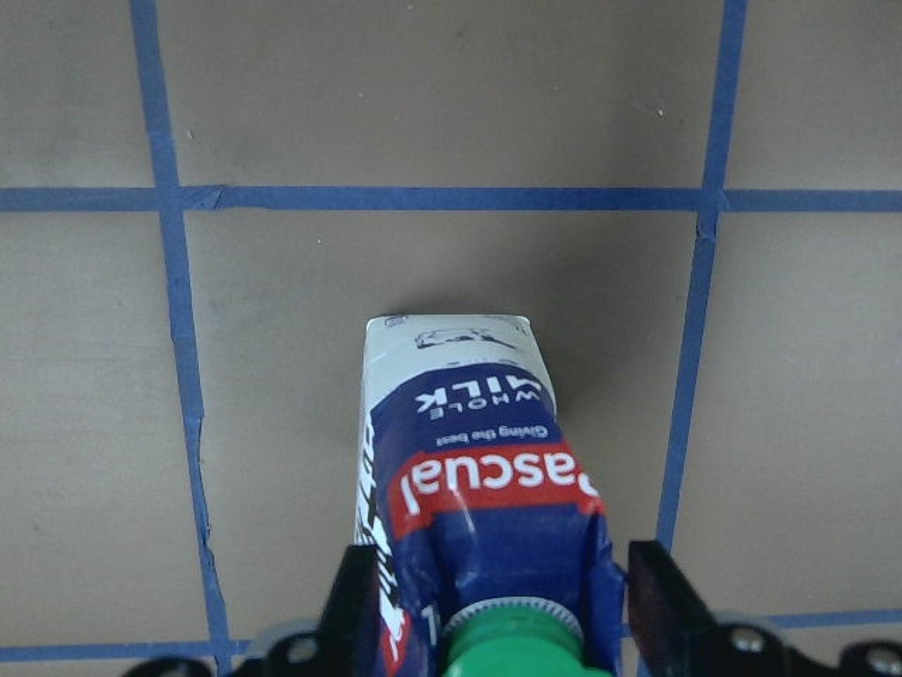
[request] Quick one: depth of the green cap seen at column 505, row 641 (m)?
[reply] 0.129
[request] Quick one: fingertip distance to the red label seen at column 517, row 476 (m)?
[reply] 0.030
